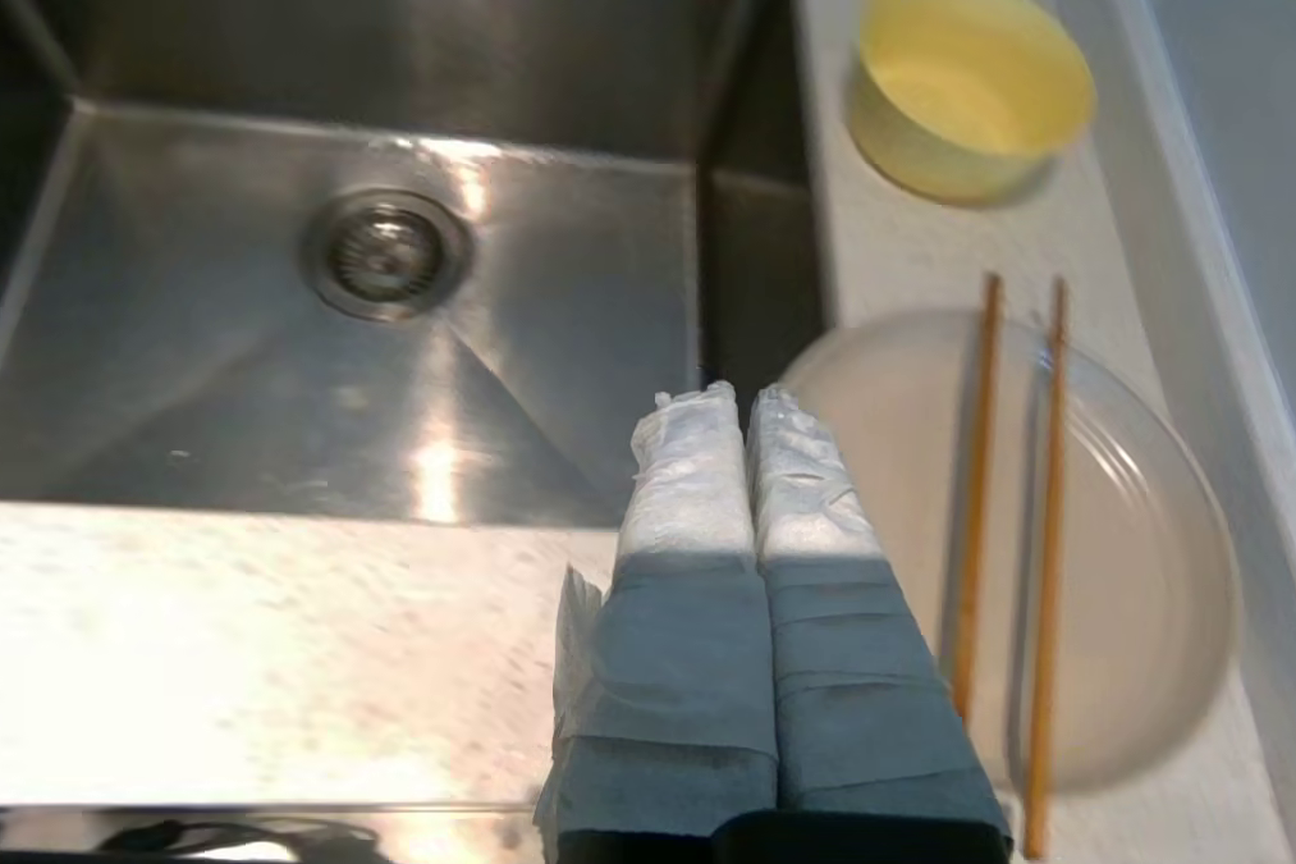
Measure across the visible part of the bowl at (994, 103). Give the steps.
Physical size ≈ 12.9 cm
Endpoints: (847, 103), (1097, 103)
Size in the image = 1097 − 847 = 250 px
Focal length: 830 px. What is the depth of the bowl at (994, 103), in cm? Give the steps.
Depth = focal length × physical size ÷ size in the image = 830 × 12.9 ÷ 250 = 42.8 cm
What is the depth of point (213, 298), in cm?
57.0
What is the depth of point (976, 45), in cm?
44.3
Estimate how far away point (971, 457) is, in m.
0.35
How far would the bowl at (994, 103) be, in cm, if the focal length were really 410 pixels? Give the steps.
Depth = focal length × physical size ÷ size in the image = 410 × 12.9 ÷ 250 = 21.2 cm
